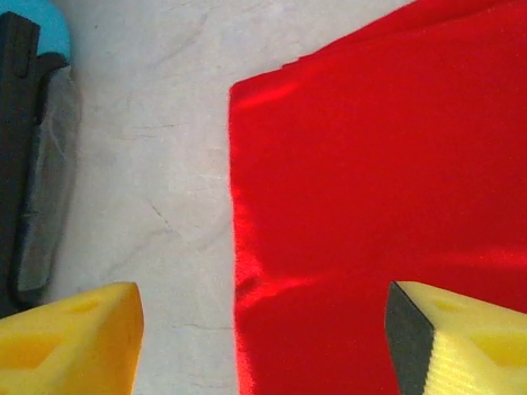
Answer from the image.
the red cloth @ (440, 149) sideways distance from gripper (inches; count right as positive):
+3
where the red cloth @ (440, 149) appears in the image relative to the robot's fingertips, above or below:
above
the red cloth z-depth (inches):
8
